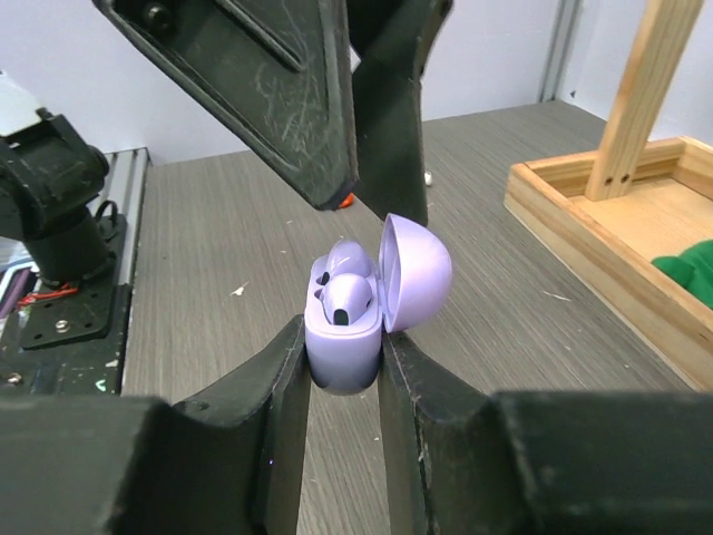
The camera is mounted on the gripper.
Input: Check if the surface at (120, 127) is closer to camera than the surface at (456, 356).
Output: No
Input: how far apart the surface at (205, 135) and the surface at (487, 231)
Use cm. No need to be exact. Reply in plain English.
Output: Straight line: 47 cm.
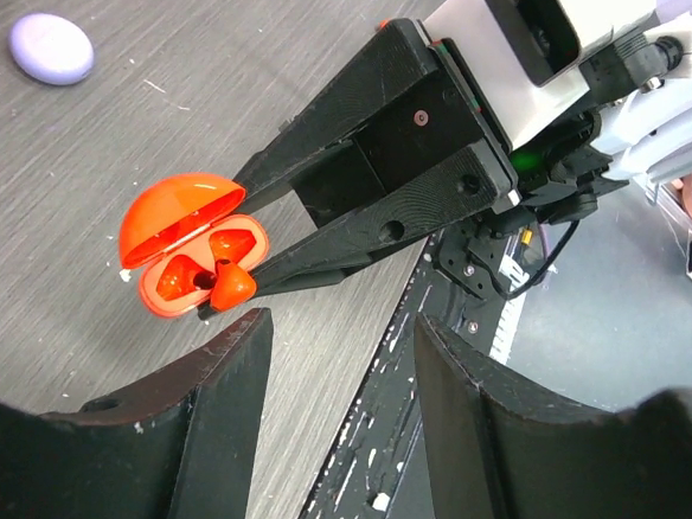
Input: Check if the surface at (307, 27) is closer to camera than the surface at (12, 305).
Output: No
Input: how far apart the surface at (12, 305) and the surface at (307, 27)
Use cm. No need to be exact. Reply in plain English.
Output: Straight line: 35 cm.
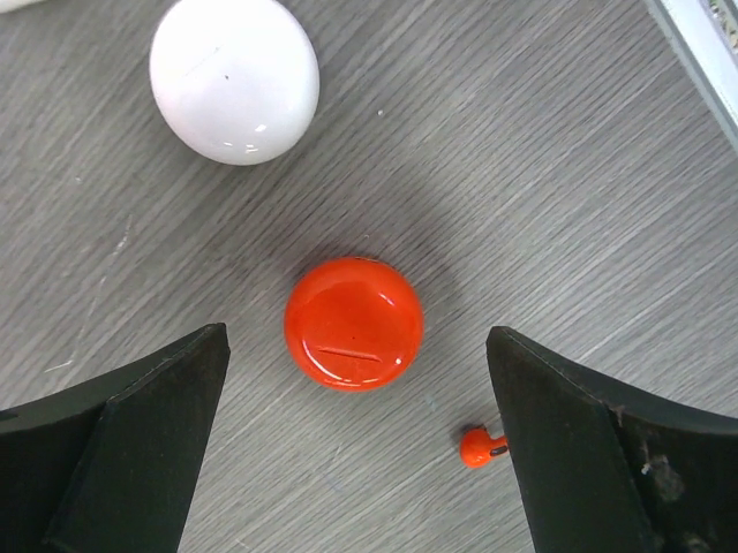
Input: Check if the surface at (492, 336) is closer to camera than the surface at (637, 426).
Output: No
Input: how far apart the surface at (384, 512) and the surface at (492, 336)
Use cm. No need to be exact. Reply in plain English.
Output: Straight line: 11 cm.
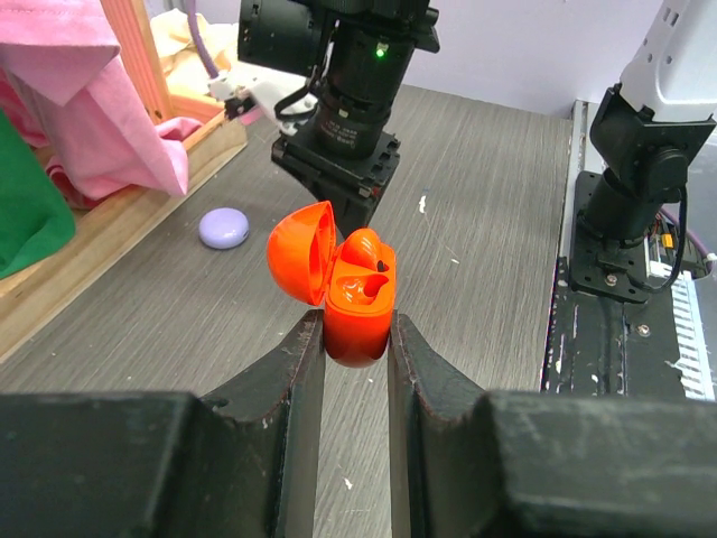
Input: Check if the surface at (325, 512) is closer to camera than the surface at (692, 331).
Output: Yes
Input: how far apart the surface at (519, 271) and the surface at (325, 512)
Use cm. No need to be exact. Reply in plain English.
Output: Straight line: 28 cm.
